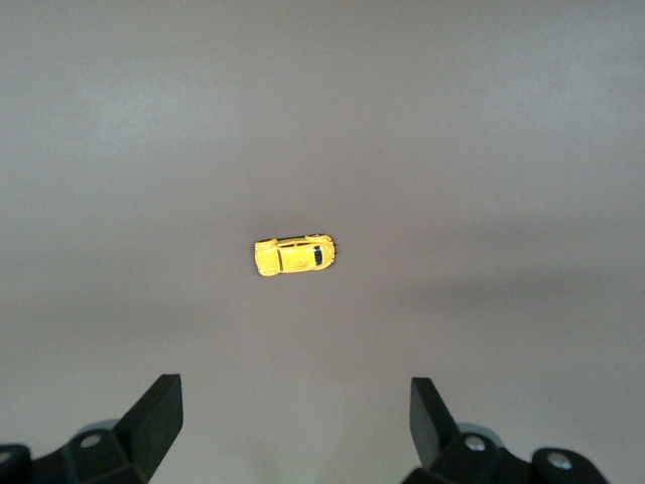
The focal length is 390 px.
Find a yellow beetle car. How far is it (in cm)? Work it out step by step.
Position in the image: (305, 252)
Edge pixels: (255, 258), (335, 250)
Size in pixels = √((335 - 255)² + (258 - 250)²) = 80 px
Real size ≈ 10.7 cm
Distance from the camera = focal length · real size / size in pixels = 390 · 10.7 / 80 = 52.2 cm
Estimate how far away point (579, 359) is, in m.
0.55
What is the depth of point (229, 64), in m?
0.48
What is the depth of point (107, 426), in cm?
60.9
